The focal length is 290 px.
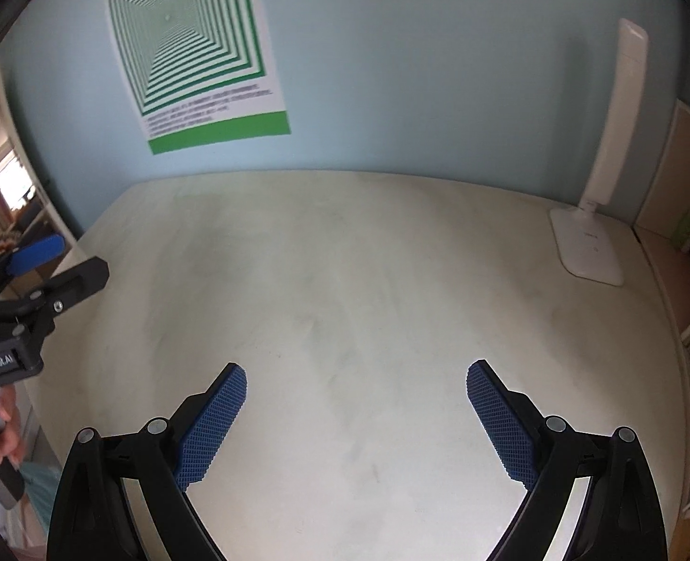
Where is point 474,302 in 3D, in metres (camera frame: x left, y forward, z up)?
(-0.131, 0.270, -0.022)

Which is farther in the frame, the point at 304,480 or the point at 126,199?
the point at 126,199

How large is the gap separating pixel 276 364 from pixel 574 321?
310mm

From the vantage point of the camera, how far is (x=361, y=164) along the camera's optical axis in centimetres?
50.7

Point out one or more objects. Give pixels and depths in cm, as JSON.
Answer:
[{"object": "white lamp", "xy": [593, 225], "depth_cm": 30.7}]

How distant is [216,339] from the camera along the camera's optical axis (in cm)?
28.5

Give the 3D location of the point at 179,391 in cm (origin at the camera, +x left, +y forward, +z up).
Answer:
(17.3, 24.7, -11.3)

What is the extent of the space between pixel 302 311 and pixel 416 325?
0.117 metres

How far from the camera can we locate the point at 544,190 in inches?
15.80

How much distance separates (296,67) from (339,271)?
1.227 ft

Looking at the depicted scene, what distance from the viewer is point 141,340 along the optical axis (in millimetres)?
300

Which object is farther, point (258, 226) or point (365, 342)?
point (258, 226)

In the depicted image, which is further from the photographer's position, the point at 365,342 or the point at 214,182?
the point at 214,182

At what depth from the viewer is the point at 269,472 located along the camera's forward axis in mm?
189

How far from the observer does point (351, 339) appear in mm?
264

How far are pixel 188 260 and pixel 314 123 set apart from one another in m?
0.324

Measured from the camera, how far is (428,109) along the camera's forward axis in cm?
38.9

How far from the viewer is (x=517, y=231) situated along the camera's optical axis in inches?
13.03
